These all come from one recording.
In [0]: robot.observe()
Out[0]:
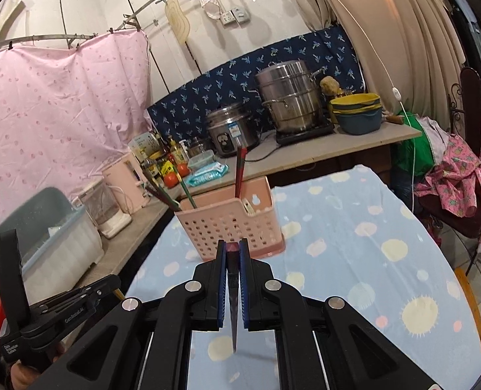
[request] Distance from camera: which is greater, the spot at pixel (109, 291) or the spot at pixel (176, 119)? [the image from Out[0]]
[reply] the spot at pixel (176, 119)
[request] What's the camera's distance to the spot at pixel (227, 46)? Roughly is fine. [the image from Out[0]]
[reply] 110 centimeters
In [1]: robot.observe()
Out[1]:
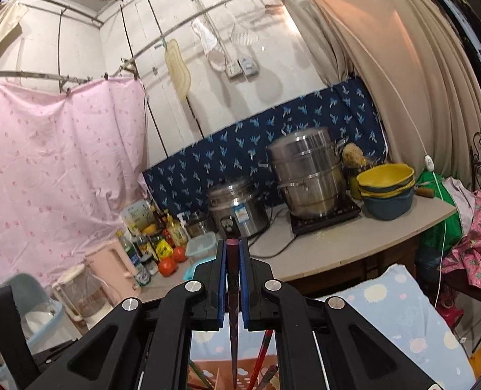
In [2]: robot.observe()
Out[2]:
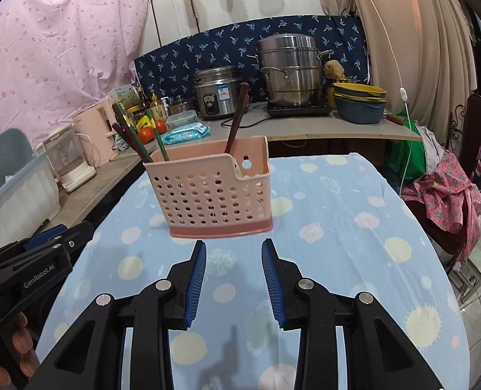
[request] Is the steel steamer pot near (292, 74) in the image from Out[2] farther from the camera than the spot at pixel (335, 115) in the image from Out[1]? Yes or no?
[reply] no
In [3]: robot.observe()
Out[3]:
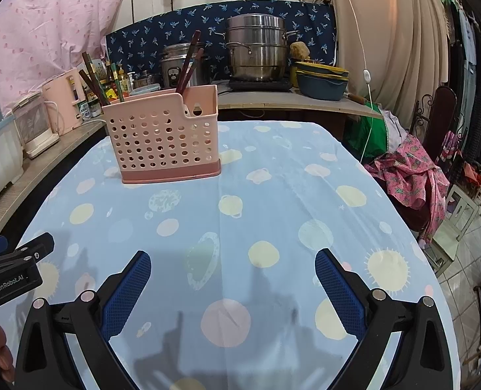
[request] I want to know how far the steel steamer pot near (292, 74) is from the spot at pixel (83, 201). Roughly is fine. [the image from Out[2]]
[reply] 86 centimeters
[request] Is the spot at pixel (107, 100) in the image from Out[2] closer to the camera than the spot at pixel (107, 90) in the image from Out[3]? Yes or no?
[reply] yes
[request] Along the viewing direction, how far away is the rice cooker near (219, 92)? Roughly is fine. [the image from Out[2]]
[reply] 86 centimeters
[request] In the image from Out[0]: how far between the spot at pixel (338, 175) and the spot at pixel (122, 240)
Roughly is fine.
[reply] 74 centimeters
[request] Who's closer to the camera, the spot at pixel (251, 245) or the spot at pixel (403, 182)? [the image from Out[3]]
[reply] the spot at pixel (251, 245)
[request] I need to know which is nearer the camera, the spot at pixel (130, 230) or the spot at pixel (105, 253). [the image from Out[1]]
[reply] the spot at pixel (105, 253)
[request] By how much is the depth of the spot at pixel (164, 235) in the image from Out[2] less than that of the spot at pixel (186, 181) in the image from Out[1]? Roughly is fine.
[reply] 85 centimeters
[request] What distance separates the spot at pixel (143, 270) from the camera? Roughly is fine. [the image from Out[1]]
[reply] 81 centimeters
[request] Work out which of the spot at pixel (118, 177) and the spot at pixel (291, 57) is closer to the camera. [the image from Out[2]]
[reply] the spot at pixel (118, 177)
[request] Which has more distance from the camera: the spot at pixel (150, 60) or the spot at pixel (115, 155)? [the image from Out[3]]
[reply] the spot at pixel (150, 60)
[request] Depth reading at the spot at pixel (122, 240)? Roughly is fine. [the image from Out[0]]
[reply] 62 centimeters
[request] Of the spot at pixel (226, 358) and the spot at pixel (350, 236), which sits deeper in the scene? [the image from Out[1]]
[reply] the spot at pixel (350, 236)
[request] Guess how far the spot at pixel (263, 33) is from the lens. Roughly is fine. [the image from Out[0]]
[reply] 102 centimeters
